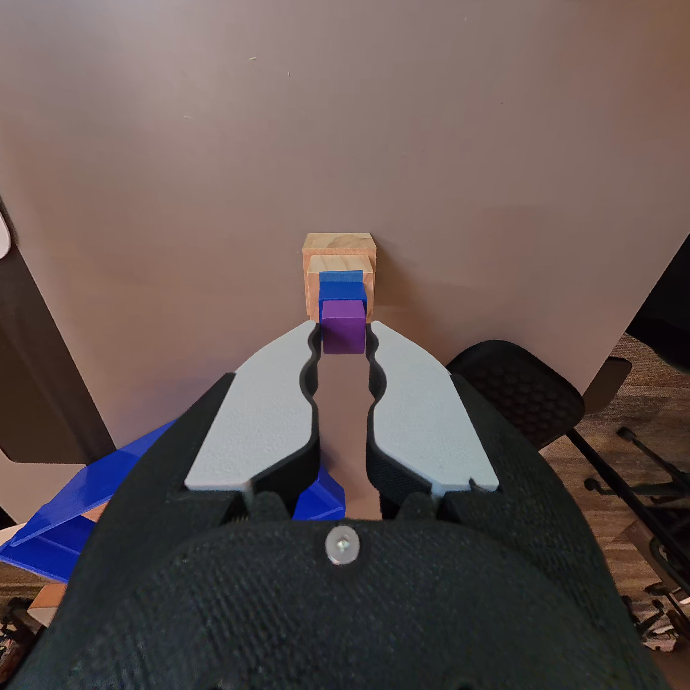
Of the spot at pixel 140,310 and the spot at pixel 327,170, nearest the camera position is the spot at pixel 327,170.
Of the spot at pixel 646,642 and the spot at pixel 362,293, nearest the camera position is the spot at pixel 362,293.
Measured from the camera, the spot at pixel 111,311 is 10.6 inches away.
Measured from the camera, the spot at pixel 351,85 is 7.6 inches away.
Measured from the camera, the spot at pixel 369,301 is 7.2 inches away.
